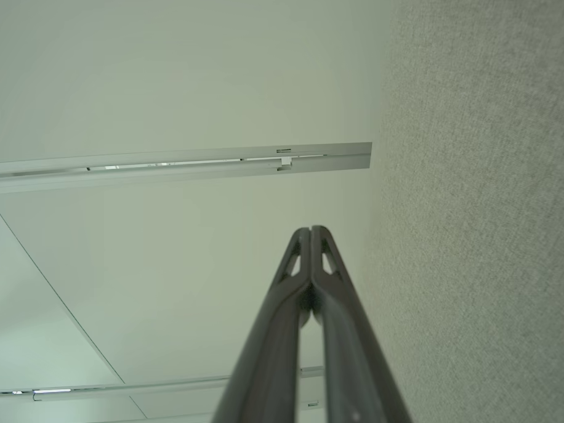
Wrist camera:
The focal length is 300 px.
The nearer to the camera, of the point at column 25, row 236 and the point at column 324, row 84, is the point at column 324, row 84.
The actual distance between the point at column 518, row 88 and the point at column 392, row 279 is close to twenty-four centimetres.
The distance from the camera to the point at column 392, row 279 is thirty-four centimetres.
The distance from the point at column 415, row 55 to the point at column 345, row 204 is sixty centimetres.
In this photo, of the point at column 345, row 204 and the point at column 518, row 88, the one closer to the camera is the point at column 518, row 88.
